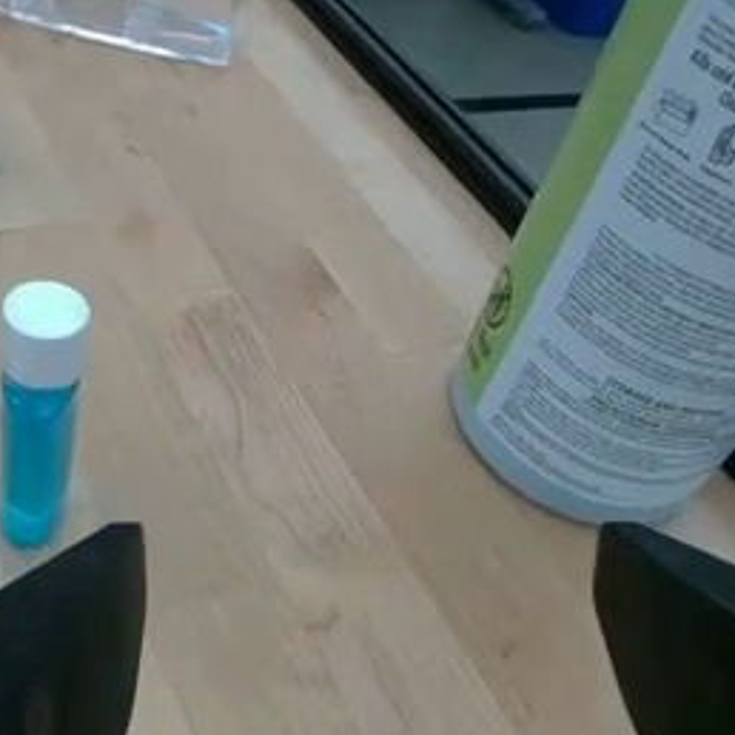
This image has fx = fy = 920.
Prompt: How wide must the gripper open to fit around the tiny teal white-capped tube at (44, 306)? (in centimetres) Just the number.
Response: 1.9

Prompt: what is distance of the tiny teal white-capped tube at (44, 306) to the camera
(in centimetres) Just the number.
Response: 23.8

